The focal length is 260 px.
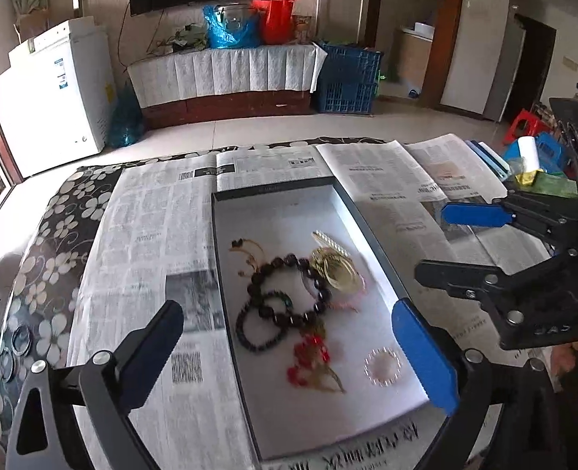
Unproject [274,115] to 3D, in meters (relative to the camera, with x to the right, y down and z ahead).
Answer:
(-0.096, -0.793, 1.602)

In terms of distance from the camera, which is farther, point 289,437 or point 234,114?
point 234,114

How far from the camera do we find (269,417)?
183 mm

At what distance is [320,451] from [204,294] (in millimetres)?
196

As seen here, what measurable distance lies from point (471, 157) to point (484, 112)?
2.879m

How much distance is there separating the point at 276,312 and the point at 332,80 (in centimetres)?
170.7

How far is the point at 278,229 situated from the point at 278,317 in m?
0.125

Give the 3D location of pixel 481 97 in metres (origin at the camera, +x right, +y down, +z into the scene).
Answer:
(2.179, -1.538, 2.022)

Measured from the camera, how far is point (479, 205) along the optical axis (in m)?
0.160

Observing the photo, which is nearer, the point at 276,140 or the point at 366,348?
the point at 366,348

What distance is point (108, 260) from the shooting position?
281 millimetres

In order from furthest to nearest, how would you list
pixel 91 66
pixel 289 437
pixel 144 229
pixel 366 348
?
pixel 91 66, pixel 144 229, pixel 366 348, pixel 289 437

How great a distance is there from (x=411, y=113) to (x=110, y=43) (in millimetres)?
2516

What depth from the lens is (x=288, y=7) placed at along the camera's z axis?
1095mm

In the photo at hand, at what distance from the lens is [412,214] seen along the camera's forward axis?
0.361 m

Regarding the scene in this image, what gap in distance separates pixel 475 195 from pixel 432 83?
95.00 inches

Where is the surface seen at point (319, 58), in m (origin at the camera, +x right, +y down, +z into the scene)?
(0.190, -1.061, 1.296)

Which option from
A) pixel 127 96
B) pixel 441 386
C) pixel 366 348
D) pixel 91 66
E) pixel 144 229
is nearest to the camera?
pixel 441 386

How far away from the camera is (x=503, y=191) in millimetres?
405

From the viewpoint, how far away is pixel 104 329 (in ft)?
0.724

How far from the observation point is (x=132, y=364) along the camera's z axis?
63mm

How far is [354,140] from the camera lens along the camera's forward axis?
1.690ft

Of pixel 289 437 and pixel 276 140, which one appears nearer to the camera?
pixel 289 437
